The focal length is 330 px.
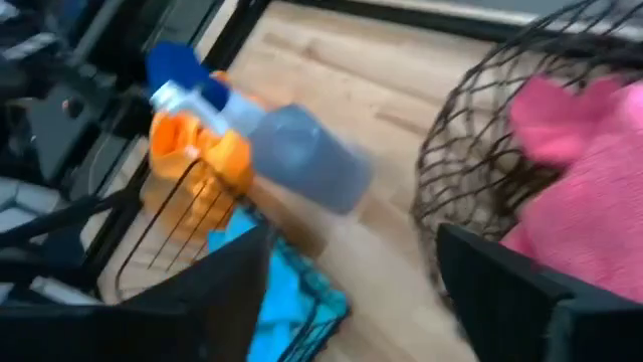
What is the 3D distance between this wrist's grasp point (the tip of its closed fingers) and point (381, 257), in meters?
0.30

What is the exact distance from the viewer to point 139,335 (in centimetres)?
4.3

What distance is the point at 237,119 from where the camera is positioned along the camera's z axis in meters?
0.30

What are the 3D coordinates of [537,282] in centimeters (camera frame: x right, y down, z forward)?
(4.3, 2.1, 6.6)

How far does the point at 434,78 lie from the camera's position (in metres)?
0.43

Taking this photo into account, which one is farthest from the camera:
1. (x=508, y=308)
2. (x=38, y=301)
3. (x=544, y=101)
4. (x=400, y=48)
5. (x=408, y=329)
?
(x=38, y=301)

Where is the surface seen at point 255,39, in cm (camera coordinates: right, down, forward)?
(-14.9, -29.9, 68.3)

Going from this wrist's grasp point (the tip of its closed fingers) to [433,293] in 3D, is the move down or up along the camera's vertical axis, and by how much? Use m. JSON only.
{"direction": "down", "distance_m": 0.101}

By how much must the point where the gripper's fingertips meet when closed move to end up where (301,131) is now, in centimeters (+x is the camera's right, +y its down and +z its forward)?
(-3.6, -7.2, 23.3)

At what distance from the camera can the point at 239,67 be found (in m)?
0.68

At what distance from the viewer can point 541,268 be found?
0.242 ft

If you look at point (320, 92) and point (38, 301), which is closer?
point (320, 92)

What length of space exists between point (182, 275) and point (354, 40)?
20.76 inches

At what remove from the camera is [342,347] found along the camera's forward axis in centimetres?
38.2

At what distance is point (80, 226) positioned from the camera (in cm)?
83.3

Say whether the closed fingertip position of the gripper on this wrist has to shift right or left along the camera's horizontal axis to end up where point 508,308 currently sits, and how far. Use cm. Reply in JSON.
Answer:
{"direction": "right", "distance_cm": 2.9}

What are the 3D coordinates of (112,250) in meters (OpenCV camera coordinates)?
(-0.479, 0.154, 0.723)

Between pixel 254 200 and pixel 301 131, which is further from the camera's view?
pixel 254 200

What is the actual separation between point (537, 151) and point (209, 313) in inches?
12.22

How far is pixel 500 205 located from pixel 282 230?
0.953 feet

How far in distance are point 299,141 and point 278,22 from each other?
16.93 inches

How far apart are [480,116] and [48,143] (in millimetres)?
1275

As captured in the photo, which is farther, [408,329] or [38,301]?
[38,301]

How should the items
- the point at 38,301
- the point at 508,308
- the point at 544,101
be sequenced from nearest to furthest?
the point at 508,308 → the point at 544,101 → the point at 38,301

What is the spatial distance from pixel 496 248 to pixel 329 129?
427 mm

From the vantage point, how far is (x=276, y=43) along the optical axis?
2.095 feet

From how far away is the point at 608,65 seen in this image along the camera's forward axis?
30.0 cm
